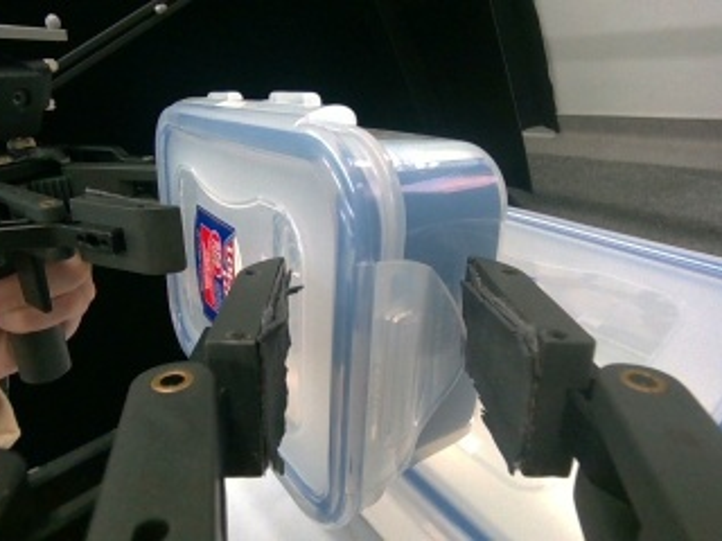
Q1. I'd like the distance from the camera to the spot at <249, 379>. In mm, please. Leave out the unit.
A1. 71

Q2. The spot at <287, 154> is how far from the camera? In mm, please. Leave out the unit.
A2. 102

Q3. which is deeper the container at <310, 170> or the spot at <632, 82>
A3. spot at <632, 82>

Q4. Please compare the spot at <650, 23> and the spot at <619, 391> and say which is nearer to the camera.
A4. spot at <619, 391>

